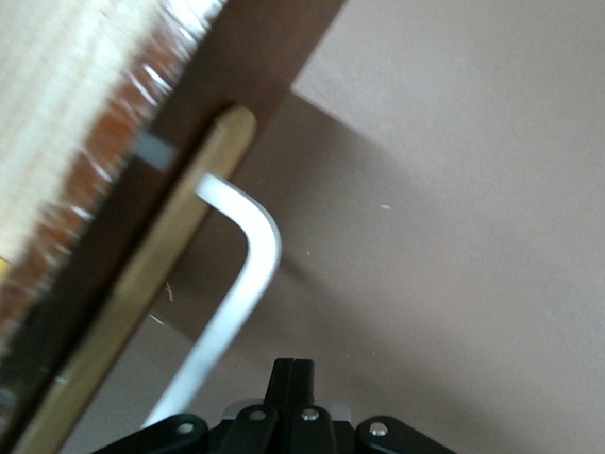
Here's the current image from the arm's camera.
What is the distance between the camera and the surface at (123, 146)? Answer: Roughly 8.7 centimeters.
How far is the white handle @ (241, 283) from where the picture was taken? Answer: It's roughly 11.9 centimeters from the lens.
Is the surface at (577, 396) less than 12 centimeters from the camera? True or false? Answer: False.
Quick sanity check: the surface at (47, 172) more than 9.5 centimeters out from the camera? True or false? Answer: True.
How much distance lies between the white handle @ (241, 283) and the surface at (386, 182), point to point? Answer: That's roughly 16.2 centimeters.
Which has more distance from the camera: the surface at (386, 182) or the surface at (18, 48)? Answer: Probably the surface at (386, 182).
